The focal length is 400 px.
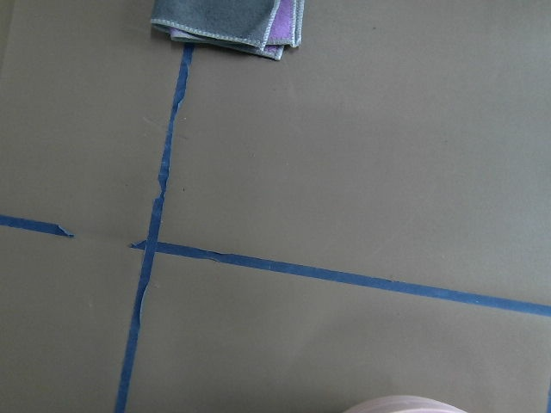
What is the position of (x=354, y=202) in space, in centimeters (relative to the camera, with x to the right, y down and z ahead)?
(7.5, -0.3, 38.3)

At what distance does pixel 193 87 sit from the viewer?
0.387 meters

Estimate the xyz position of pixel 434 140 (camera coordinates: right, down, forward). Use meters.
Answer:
(0.153, -0.063, 0.386)

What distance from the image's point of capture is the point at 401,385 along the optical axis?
0.376 metres

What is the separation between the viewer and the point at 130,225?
1.248 feet

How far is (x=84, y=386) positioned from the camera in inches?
14.71

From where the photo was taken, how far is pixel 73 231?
0.380 m

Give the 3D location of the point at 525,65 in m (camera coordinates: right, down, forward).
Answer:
(0.244, -0.137, 0.389)

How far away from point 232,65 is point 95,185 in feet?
0.575

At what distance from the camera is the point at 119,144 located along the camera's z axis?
0.383 metres

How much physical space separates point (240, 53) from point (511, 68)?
0.873 feet

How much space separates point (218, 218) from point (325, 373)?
0.178 metres

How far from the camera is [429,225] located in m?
0.383

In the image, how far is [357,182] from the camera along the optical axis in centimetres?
38.4

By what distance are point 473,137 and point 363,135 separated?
0.349ft

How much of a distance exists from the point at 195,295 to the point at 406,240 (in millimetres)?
208

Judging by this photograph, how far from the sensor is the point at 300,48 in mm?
389

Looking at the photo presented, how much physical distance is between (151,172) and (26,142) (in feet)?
0.407
